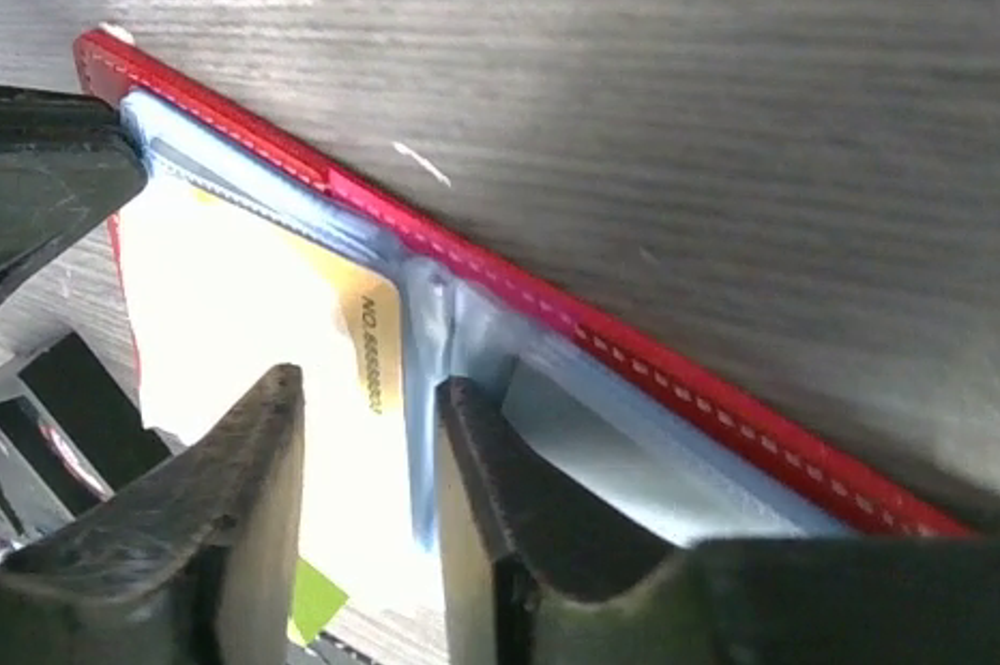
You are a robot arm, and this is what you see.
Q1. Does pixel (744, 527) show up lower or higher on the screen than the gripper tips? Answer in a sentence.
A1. Pixel (744, 527) is lower in the 2D image.

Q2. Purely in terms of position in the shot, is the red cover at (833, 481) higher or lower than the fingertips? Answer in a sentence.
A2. In the shot, the red cover at (833, 481) appears lower than the fingertips.

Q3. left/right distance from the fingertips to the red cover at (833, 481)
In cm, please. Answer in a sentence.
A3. With respect to the gripper tips, the lateral displacement of the red cover at (833, 481) is 5.8 centimeters right.

